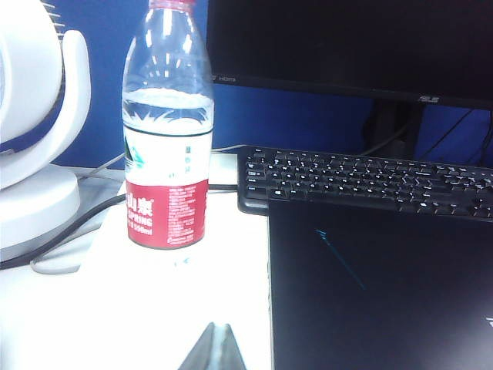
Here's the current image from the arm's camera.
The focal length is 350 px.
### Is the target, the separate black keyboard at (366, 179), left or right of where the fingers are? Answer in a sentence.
From the hand's current position, the separate black keyboard at (366, 179) is to the right.

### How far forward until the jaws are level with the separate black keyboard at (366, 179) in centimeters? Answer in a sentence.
The along-axis distance from the fingertips to the separate black keyboard at (366, 179) works out to 36.5 cm.

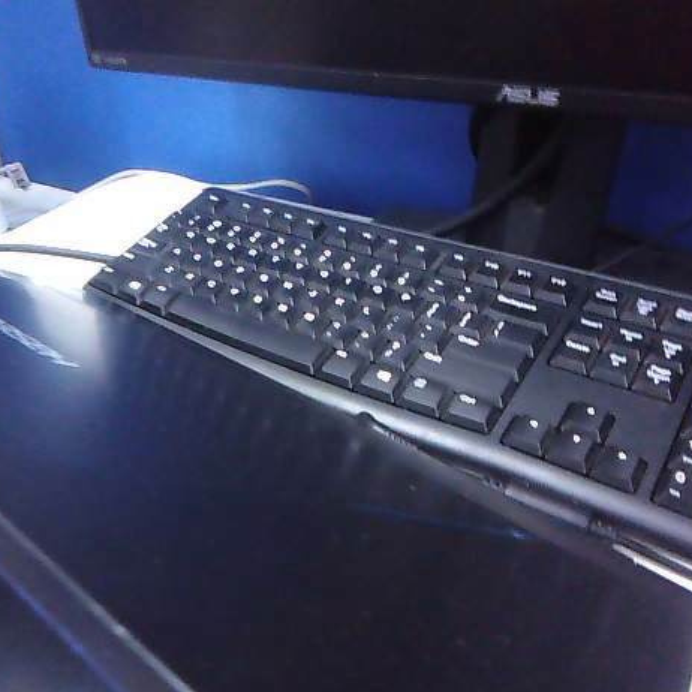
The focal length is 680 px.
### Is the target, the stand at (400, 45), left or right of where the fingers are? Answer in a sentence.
From the hand's current position, the stand at (400, 45) is to the right.

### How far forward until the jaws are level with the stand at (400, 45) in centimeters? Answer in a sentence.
The along-axis distance from the fingertips to the stand at (400, 45) works out to 33.1 cm.

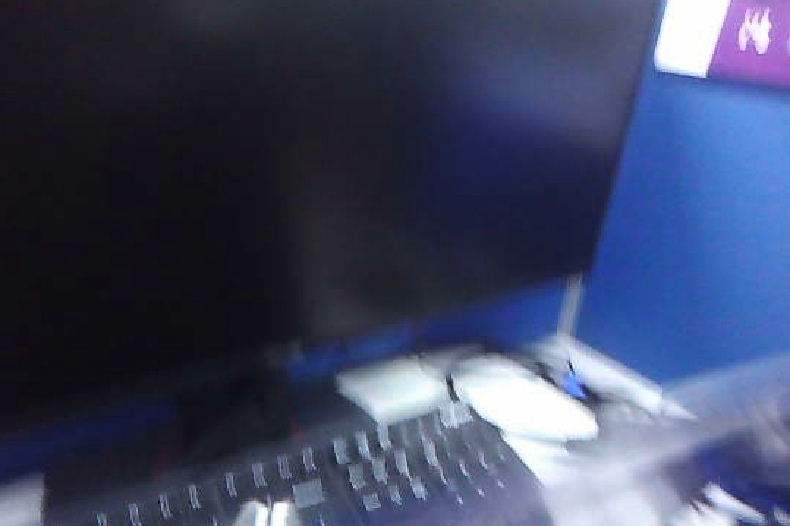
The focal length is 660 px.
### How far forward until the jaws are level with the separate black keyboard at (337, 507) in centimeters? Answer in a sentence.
The along-axis distance from the fingertips to the separate black keyboard at (337, 507) works out to 24.6 cm.

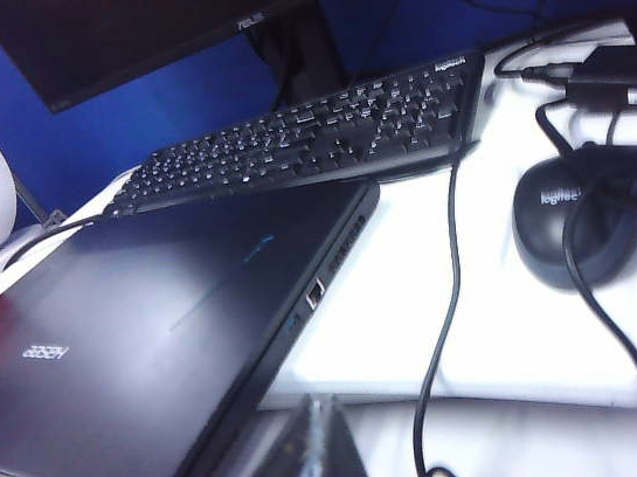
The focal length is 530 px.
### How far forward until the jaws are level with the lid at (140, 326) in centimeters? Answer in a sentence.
The along-axis distance from the fingertips to the lid at (140, 326) works out to 17.7 cm.

